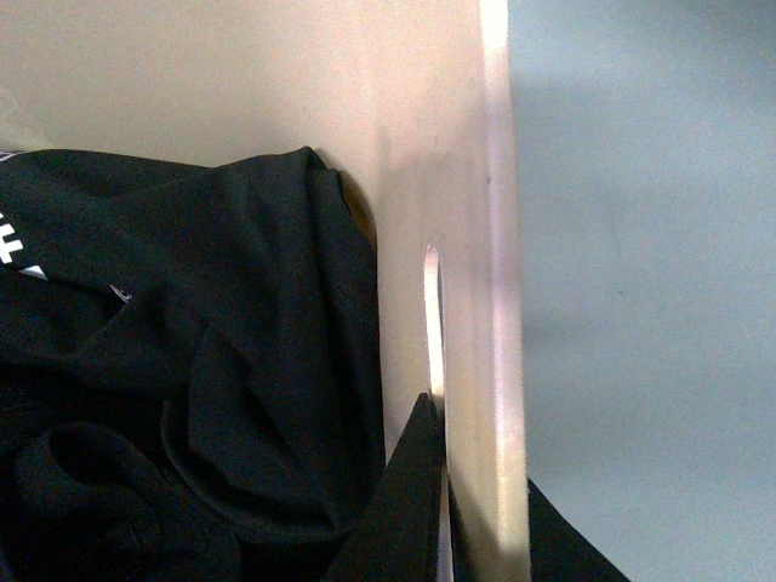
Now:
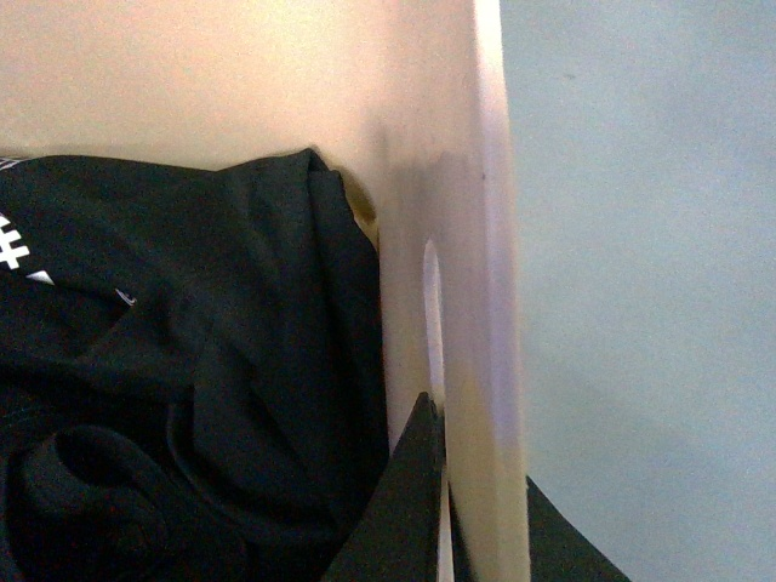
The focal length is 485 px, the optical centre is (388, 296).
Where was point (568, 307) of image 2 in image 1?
[568, 303]
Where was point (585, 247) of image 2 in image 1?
[585, 243]
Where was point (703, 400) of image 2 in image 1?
[704, 398]
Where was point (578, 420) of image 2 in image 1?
[578, 417]
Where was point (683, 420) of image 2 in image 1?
[684, 417]
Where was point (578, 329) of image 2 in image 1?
[578, 325]
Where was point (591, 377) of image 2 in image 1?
[591, 374]
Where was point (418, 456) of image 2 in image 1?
on the gripper
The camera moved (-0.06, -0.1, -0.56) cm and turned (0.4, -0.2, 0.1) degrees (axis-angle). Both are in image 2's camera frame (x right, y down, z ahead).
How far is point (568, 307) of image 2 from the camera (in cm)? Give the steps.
Match in image 1: (568, 303)
Lens distortion: small
With the camera's turn undone = (568, 303) rotated by (-0.4, 0.2, -0.1) degrees = (570, 306)
Disparity in x = 570 − 568 = 2 px, too small to triangulate
Depth ≈ 34.6 cm
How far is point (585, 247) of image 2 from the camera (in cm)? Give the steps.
Match in image 1: (585, 243)
Lens distortion: small
With the camera's turn undone = (585, 243) rotated by (-0.4, 0.2, -0.1) degrees = (587, 246)
Disparity in x = 587 − 585 = 2 px, too small to triangulate
Depth ≈ 35.5 cm
